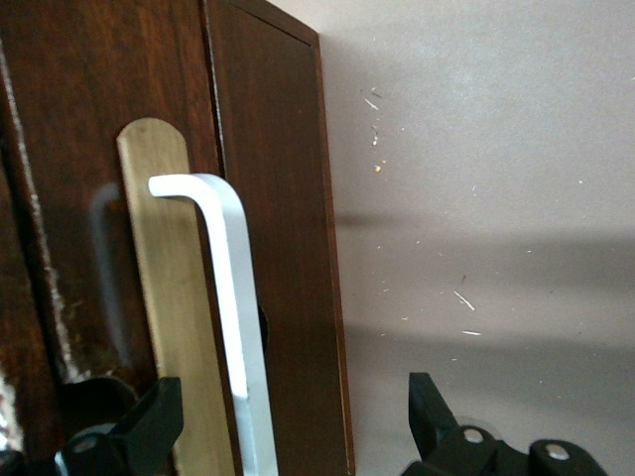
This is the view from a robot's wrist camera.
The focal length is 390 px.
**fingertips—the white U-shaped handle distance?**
3.5 inches

